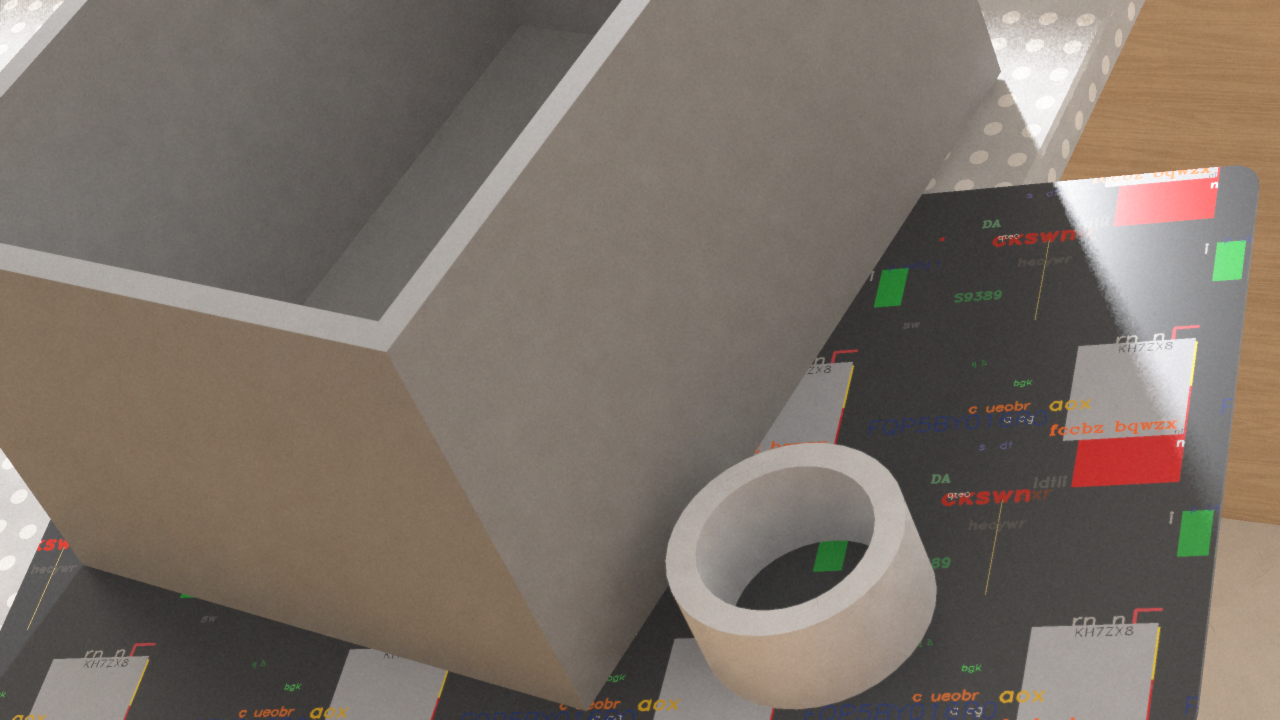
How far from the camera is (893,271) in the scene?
1357mm

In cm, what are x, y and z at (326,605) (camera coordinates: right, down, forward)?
(-13.7, 10.7, 129.0)

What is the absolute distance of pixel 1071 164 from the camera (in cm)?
184.9

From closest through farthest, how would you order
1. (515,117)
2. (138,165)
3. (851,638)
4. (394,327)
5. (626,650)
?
(394,327), (851,638), (626,650), (138,165), (515,117)

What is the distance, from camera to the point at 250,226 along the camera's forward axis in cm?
143.9

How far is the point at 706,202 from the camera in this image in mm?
1242

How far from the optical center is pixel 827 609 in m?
1.162

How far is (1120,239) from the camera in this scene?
1.323m

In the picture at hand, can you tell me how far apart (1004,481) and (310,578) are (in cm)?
30.1

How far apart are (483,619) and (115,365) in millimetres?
184

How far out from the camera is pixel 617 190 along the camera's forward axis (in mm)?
1189

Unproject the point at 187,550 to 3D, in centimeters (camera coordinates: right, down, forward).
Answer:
(-20.3, 8.5, 132.4)

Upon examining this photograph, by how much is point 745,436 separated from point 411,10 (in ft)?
1.121

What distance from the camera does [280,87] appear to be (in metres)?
1.440

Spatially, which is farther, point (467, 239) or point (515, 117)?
point (515, 117)

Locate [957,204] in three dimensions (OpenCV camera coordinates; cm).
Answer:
(14.8, -7.2, 137.5)

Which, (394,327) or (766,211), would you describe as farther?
(766,211)

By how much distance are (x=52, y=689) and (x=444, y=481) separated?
301 millimetres

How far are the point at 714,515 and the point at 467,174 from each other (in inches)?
13.75

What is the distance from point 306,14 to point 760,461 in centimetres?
36.9

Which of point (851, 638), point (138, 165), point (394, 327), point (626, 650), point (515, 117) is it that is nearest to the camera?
point (394, 327)

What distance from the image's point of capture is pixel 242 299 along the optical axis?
3.733 ft
